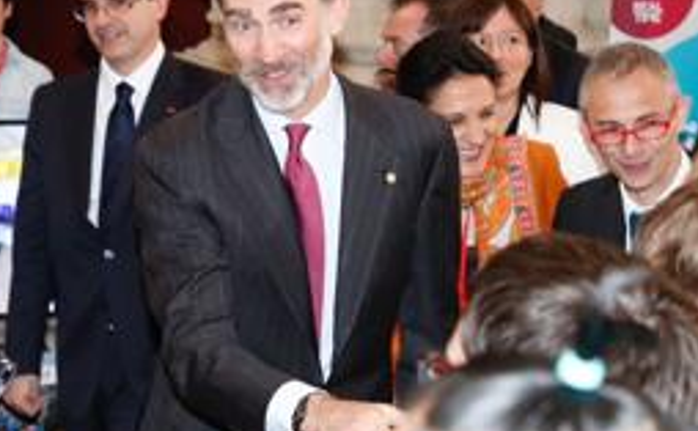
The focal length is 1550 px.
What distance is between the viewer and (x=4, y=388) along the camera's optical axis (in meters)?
3.88

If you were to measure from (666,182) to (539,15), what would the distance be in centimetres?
205

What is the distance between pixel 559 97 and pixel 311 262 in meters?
2.34

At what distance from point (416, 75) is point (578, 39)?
2893mm

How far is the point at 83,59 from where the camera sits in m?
7.90

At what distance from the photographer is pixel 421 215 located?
283cm

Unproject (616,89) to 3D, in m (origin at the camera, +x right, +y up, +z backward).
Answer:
(0.58, 0.27, -3.35)

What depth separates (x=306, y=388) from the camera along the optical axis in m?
2.39

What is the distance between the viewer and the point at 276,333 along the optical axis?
266 centimetres

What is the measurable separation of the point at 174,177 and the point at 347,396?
0.49 metres

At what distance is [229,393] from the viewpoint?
2453mm

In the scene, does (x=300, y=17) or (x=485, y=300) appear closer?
(x=485, y=300)

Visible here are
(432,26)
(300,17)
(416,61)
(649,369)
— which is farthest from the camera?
(432,26)

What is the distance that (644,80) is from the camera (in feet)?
11.0

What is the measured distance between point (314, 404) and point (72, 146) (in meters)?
1.68

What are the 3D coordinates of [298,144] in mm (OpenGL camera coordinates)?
(-90, 126, -2711)

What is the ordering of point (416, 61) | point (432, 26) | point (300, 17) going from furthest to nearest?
point (432, 26) → point (416, 61) → point (300, 17)

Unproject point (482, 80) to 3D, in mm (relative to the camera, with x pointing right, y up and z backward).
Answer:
(297, 301, -3454)

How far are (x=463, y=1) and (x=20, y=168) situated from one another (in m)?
1.28

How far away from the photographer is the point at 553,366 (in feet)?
4.08

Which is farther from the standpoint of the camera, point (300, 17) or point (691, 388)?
point (300, 17)

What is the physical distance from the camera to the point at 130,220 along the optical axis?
12.2ft
